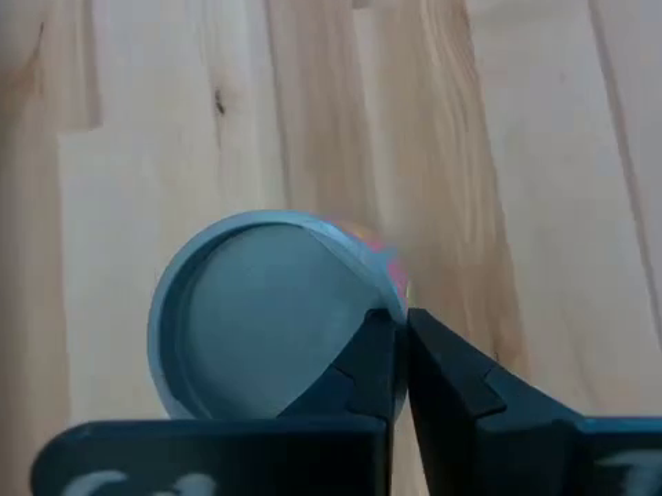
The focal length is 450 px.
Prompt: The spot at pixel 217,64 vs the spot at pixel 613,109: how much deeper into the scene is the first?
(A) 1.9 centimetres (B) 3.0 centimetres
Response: B

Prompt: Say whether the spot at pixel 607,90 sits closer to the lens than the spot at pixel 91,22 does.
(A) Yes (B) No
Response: A

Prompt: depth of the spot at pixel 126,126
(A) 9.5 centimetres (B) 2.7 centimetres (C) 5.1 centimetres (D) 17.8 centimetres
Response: D

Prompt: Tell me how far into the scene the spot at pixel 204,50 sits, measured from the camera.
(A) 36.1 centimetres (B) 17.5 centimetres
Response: B

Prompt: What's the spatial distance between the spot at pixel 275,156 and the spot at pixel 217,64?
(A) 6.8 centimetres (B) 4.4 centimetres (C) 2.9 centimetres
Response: B

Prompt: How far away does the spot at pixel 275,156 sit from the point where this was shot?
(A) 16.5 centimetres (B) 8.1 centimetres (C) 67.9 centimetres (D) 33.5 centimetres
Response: A

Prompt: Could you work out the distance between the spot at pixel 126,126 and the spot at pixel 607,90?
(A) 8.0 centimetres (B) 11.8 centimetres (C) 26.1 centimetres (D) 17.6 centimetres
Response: D

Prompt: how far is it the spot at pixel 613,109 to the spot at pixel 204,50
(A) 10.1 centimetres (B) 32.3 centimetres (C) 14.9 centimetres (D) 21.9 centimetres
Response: C

